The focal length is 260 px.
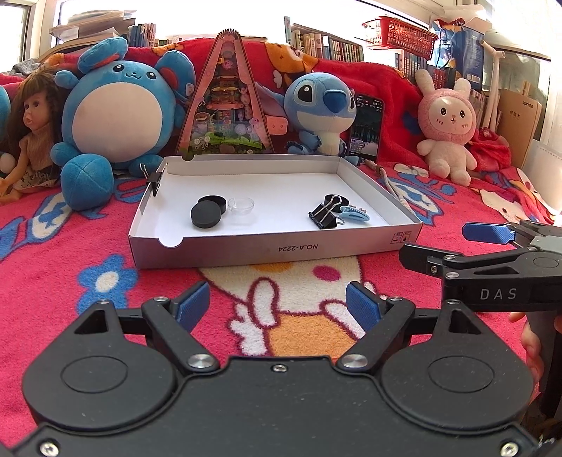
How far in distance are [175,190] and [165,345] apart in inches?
12.26

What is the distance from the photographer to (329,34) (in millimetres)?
527

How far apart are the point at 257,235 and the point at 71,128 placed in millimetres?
334

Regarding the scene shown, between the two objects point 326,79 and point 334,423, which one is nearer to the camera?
point 334,423

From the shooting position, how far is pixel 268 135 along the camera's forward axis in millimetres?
434

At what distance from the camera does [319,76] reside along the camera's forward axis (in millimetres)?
427

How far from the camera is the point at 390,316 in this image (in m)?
0.082

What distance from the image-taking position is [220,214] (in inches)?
11.05

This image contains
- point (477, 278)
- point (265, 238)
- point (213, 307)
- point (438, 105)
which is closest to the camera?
point (477, 278)

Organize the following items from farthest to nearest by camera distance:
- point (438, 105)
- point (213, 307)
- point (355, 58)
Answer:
1. point (355, 58)
2. point (438, 105)
3. point (213, 307)

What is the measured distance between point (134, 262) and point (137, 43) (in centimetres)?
44.7

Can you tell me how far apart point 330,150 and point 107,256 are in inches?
15.99

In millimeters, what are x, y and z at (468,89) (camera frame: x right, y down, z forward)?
(531, -373, 524)

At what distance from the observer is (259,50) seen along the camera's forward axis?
0.464 meters

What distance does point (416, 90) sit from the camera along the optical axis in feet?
1.875

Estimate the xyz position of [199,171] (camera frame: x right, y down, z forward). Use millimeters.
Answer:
(-127, -80, 398)

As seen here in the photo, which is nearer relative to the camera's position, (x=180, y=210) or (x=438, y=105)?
(x=180, y=210)

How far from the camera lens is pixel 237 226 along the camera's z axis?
0.931 ft

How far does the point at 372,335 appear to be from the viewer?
0.071 m

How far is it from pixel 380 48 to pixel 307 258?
66.1 centimetres

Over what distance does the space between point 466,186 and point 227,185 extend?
55.8 cm

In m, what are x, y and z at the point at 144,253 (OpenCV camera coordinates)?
(-0.114, 0.027, 0.200)
